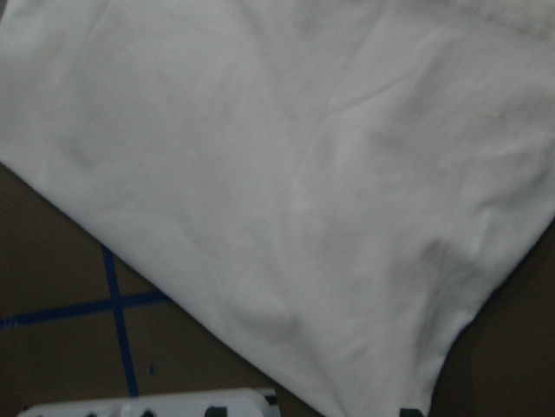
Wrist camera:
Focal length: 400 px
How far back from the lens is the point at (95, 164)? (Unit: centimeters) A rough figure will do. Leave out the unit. 34
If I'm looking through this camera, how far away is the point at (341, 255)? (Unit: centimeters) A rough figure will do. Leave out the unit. 27
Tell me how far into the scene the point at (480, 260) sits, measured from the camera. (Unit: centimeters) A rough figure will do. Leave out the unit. 25
